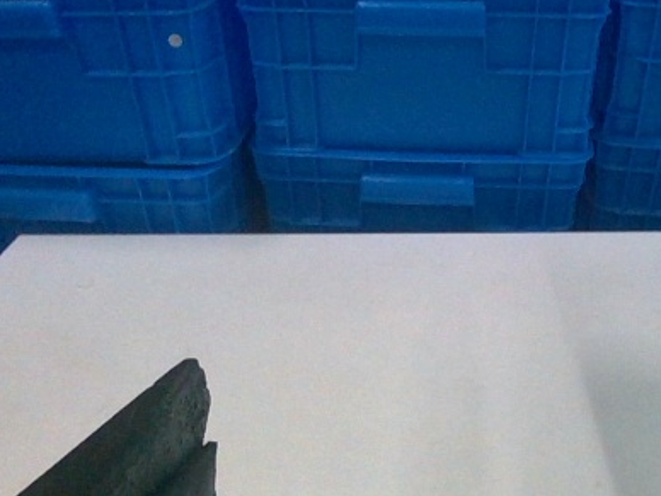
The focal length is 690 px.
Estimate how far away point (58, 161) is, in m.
0.587
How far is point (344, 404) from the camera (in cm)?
43.0
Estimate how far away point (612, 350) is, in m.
0.475
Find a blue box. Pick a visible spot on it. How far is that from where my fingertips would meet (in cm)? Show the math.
Where the fingertips would meet: at (495, 369), depth ~ 10.0 cm
Blue box: at (450, 60), depth ~ 57.5 cm
Ahead = object depth - fingertip depth = 57.5 - 10.0 = 47.5 cm
Right of the fingertips ~ 0.4 cm
Down from the fingertips ~ -15.1 cm
Total distance = sqrt(ahead**2 + right**2 + down**2) = sqrt(47.5**2 + 0.4**2 + (-15.1)**2) = 49.8 cm
